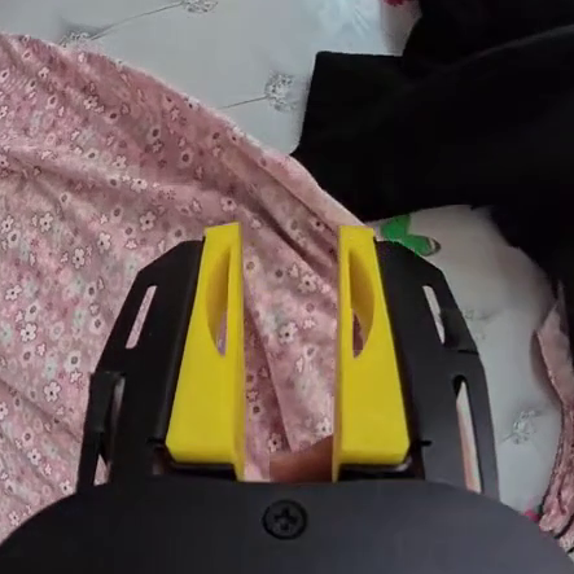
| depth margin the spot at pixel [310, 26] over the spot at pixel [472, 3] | 7.6 centimeters. |
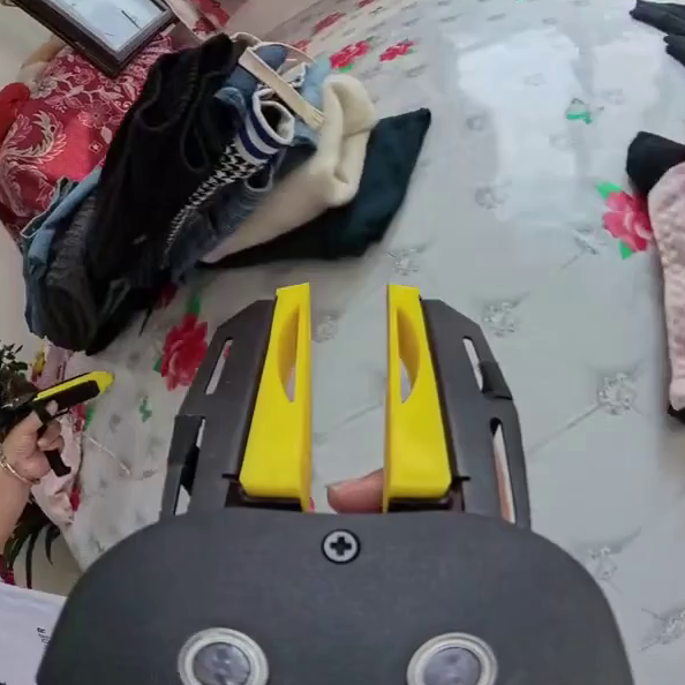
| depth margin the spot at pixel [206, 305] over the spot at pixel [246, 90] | 41.1 centimeters. |
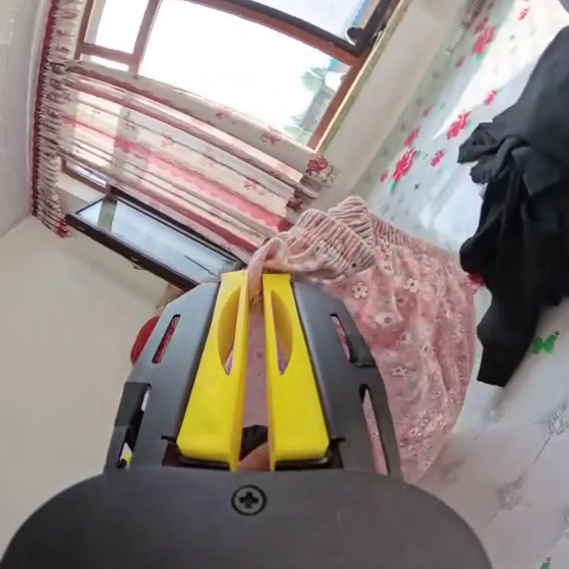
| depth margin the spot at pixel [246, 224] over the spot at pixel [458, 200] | 187.8 centimeters. |
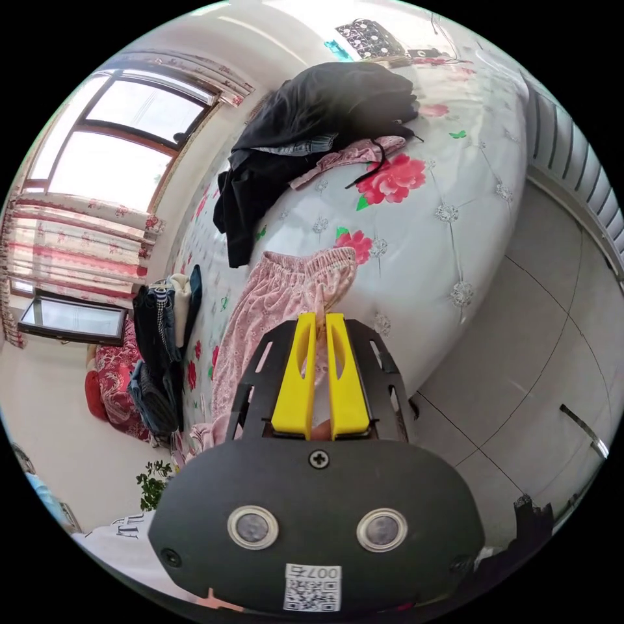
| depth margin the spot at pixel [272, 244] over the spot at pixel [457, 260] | 35.6 centimeters. |
